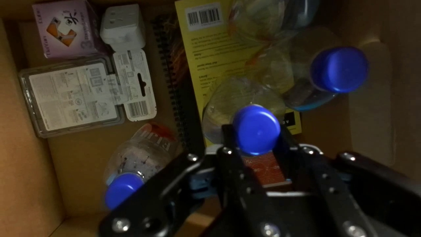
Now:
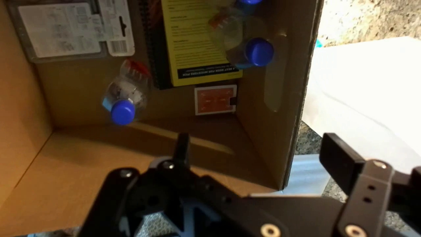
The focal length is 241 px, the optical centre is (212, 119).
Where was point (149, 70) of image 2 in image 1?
[176, 135]
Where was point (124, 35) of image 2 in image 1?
[144, 95]
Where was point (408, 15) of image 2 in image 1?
out of view
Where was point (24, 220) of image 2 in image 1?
out of view
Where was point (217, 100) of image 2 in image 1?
[270, 168]
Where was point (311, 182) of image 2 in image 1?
out of view
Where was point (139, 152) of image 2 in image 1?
out of view
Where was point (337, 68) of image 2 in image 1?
out of view
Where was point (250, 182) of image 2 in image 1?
out of view
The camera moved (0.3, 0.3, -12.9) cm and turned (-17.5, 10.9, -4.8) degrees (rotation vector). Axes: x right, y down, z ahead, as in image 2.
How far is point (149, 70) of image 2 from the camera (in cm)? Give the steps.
In image 1: (176, 135)
Lens distortion: small
With the camera's turn undone = (176, 135) rotated by (17.5, -10.9, 4.8) degrees = (127, 54)
Parallax in x = 127 − 149 = -22 px
Pixels from centre = 127 − 212 = -85 px
Depth = (focal length × move right − pixels from centre × move ahead) / parallax = (241 × 0.3 − (-85) × (-12.9)) / (-22) = (72.3 − 1096.5) / (-22) = -1024.2 / (-22) = 46.6 cm
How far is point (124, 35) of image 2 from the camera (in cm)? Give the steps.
In image 1: (144, 95)
Lens distortion: small
With the camera's turn undone = (144, 95) rotated by (17.5, -10.9, 4.8) degrees = (88, 1)
Parallax in x = 88 − 124 = -36 px
Pixels from centre = 88 − 212 = -124 px
Depth = (focal length × move right − pixels from centre × move ahead) / parallax = (241 × 0.3 − (-124) × (-12.9)) / (-36) = (72.3 − 1599.6) / (-36) = -1527.3 / (-36) = 42.4 cm
